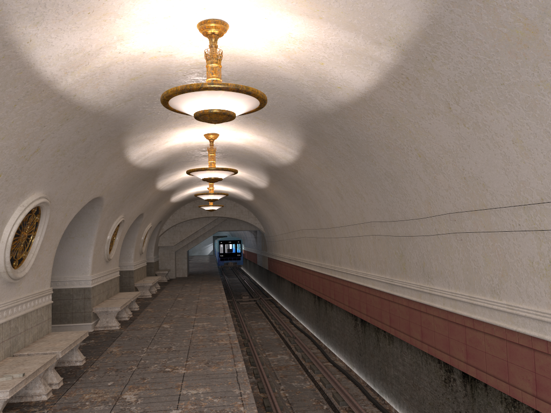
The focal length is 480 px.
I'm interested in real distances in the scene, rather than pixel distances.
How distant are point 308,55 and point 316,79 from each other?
56cm

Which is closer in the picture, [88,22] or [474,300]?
[88,22]

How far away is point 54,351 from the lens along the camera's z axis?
644cm

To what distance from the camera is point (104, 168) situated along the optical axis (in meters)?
8.25

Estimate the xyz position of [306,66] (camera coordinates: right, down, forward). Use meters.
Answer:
(0.34, -1.56, 5.31)

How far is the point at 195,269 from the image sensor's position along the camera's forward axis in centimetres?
3154

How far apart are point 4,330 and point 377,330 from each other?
6.08 metres

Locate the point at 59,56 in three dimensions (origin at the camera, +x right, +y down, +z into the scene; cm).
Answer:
(-192, -133, 424)

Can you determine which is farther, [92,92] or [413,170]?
[413,170]

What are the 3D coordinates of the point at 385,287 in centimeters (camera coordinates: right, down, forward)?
(186, 138, 811)

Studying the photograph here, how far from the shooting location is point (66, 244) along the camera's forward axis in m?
10.5

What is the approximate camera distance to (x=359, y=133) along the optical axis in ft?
20.8

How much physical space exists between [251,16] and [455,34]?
72.6 inches

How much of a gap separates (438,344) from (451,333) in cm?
44

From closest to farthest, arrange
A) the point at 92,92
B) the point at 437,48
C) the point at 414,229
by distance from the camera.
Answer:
the point at 437,48 < the point at 92,92 < the point at 414,229

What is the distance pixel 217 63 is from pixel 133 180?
22.3 feet

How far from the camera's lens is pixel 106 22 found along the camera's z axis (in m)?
4.09

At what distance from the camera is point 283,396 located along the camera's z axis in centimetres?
932

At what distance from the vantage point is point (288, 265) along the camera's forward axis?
18165 millimetres

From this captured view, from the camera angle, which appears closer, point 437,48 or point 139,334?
point 437,48

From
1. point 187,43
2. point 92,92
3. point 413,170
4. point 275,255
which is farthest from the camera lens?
point 275,255

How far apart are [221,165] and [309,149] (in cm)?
527

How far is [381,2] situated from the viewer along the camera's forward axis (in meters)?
3.69
